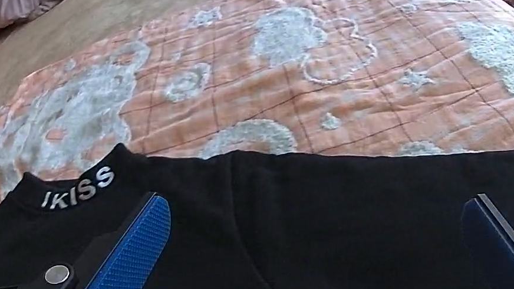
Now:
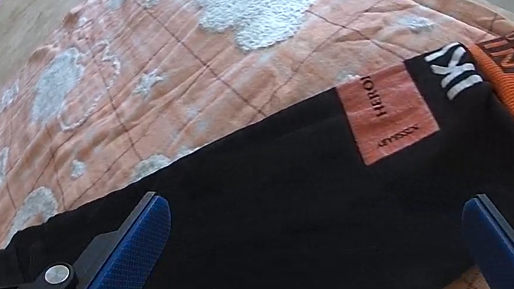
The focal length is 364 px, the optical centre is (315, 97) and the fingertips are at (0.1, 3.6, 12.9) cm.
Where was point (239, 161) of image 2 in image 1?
out of view
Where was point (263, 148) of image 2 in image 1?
out of view
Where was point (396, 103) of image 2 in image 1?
out of view
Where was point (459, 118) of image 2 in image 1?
out of view
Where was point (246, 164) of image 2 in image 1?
out of view
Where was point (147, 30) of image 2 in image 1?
[406, 32]
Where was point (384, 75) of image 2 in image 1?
out of view
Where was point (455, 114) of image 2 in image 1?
out of view
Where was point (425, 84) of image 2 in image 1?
out of view
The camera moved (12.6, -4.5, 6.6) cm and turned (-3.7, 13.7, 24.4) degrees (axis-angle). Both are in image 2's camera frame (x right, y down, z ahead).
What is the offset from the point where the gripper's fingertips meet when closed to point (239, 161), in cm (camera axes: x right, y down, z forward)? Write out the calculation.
Same point in image 1: out of view, so can't triangulate
Estimated depth: about 17.9 cm
Right of the camera: about -3.9 cm
Down from the camera: about 3.3 cm
From the fingertips = (right, down, depth) - fingertips = (-3.9, 3.3, 17.9) - (0.1, 3.6, 12.9) = (-4.0, -0.3, 5.0) cm
Between the fingers? no
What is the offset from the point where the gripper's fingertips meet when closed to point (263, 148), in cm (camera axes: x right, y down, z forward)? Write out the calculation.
Same point in image 1: out of view, so can't triangulate
Estimated depth: about 17.8 cm
Right of the camera = (x - centre x) * depth / focal length = (263 - 315) * 17.8 / 364 = -2.5 cm
Down from the camera = (y - centre y) * depth / focal length = (148 - 97) * 17.8 / 364 = 2.5 cm
From the fingertips = (right, down, depth) - fingertips = (-2.5, 2.5, 17.8) - (0.1, 3.6, 12.9) = (-2.6, -1.1, 4.9) cm
Between the fingers? no
